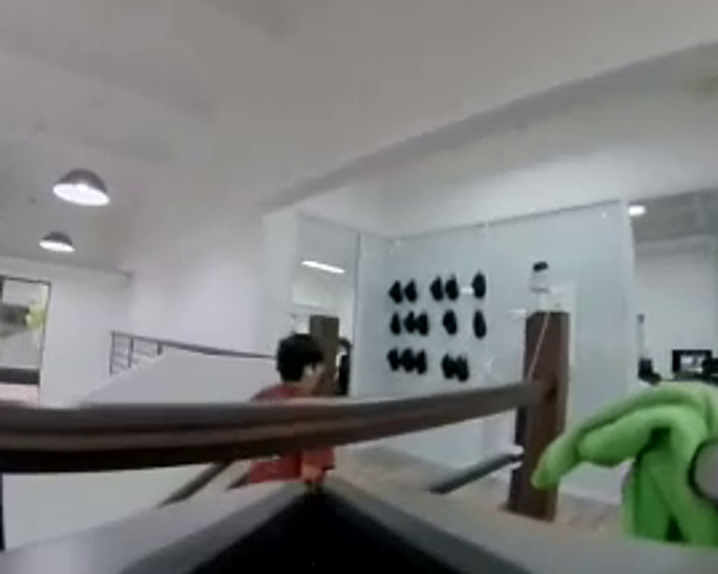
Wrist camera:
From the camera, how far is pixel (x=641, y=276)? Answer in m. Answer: Depth: 4.81 meters.
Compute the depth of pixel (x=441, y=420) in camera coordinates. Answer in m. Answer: Pixel (x=441, y=420) sits about 0.86 meters away.
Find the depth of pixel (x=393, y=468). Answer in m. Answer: Roughly 3.52 meters.
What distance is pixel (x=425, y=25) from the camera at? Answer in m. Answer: Depth: 1.97 meters.
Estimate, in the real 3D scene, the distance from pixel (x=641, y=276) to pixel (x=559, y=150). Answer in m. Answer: approx 2.65 meters
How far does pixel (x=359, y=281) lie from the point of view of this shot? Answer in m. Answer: Somewhere near 4.24 meters.
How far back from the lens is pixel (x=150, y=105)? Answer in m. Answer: Maybe 3.48 meters.
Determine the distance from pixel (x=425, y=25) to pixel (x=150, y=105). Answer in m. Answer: Straight line: 2.89 meters.
